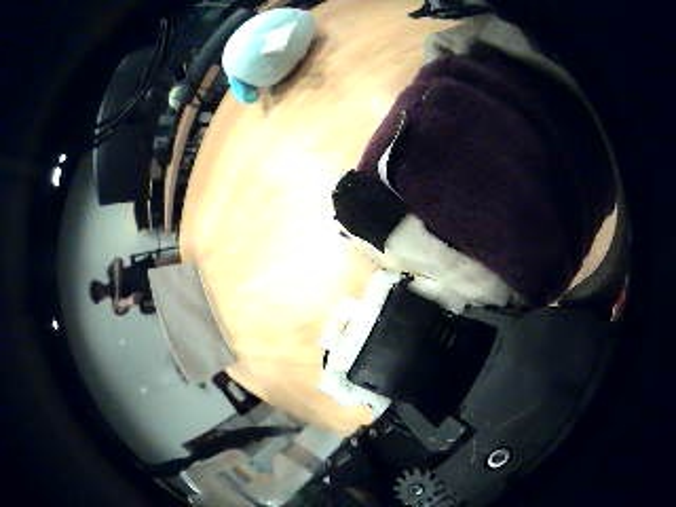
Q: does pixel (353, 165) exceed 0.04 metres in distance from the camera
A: yes
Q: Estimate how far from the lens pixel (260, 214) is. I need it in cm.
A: approx. 17.0 centimetres
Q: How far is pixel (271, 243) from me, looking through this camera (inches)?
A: approx. 6.6 inches
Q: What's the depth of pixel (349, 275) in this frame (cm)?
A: approx. 12.4 centimetres
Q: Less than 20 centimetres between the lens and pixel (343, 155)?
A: yes
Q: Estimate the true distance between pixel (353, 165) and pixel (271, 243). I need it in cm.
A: approx. 11.7 centimetres
